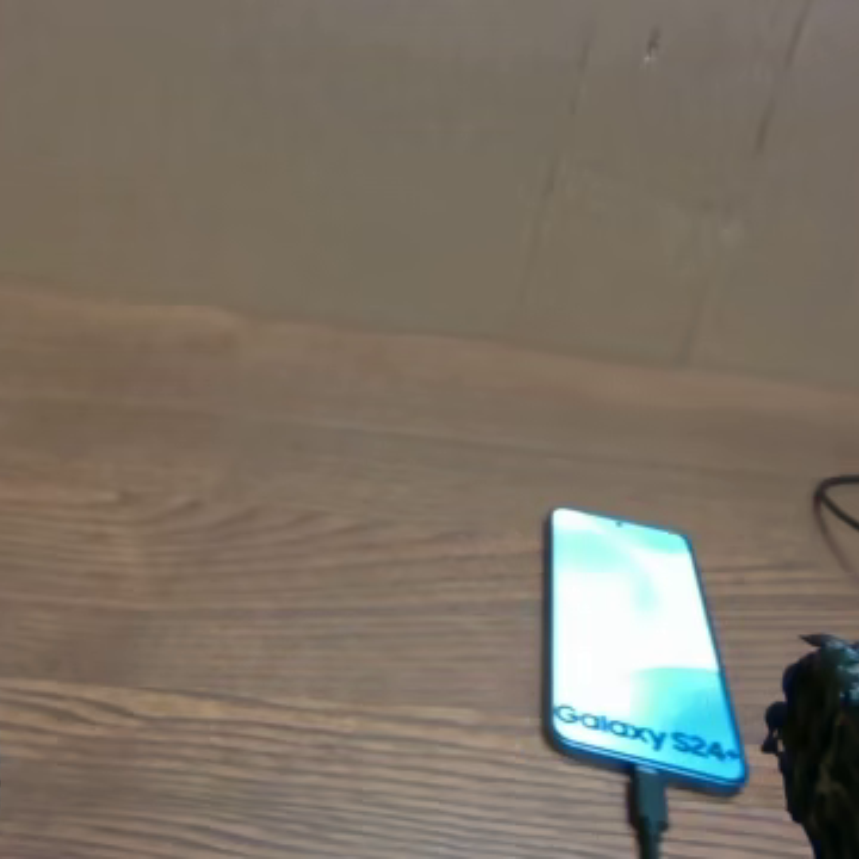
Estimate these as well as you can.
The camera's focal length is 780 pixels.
To be in line with the phone at (635, 690), the fingertips should slide 11.2 cm to the right.
The phone at (635, 690) is at a depth of 31.7 cm.
